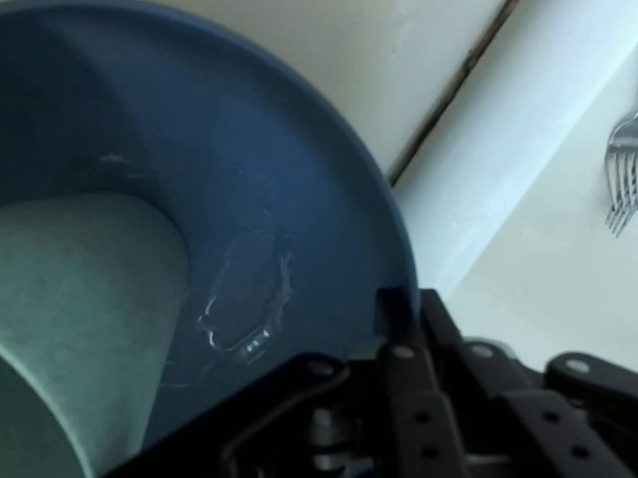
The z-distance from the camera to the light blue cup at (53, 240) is 0.129 meters.
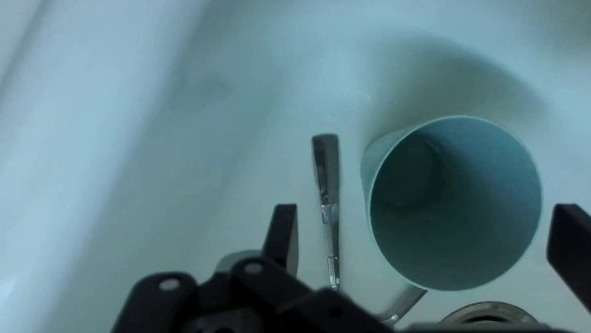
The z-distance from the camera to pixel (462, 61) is 0.318 meters.
